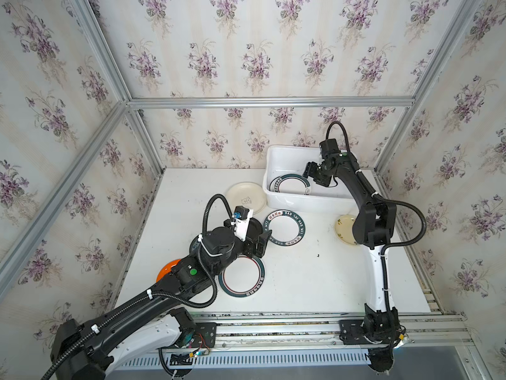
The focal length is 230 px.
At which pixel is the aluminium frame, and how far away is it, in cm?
(411, 102), 98.8 cm
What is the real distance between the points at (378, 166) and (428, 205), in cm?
38.5
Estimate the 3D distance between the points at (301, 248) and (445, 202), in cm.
56.5
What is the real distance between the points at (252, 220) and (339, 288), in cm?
42.6
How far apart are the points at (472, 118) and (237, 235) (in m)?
0.850
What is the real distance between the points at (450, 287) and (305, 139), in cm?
83.7
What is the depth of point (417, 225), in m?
1.022
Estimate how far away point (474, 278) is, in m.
0.743
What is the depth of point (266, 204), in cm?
105.7
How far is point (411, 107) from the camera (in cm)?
99.6
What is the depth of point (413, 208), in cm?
54.3
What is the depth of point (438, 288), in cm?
89.8
